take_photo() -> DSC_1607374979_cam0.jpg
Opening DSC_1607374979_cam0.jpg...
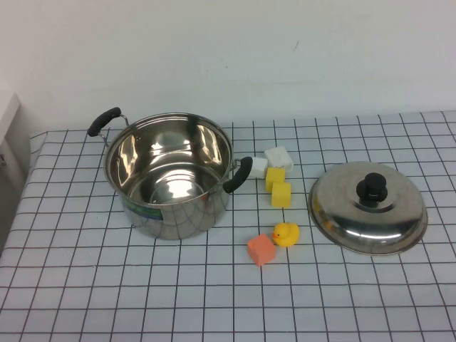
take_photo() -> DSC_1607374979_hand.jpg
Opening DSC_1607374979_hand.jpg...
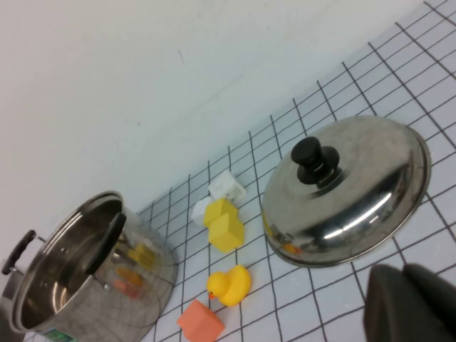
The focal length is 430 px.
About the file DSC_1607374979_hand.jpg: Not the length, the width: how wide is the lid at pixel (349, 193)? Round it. I'd put it at 14 cm.
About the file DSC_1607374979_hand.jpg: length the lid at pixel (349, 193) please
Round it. 21 cm, roughly.
